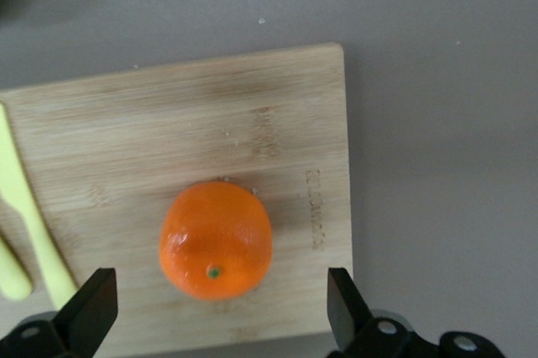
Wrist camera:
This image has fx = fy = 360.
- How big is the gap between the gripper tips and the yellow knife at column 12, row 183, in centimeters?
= 17.4
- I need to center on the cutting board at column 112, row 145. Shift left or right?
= left
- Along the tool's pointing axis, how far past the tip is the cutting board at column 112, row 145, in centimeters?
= 8.2
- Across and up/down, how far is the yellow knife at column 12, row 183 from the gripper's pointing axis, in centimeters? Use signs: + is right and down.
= [-15.1, -2.6]
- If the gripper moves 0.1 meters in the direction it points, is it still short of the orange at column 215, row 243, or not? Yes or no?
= No.
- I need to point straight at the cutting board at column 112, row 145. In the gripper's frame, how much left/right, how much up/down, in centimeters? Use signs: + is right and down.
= [-8.0, -5.2]
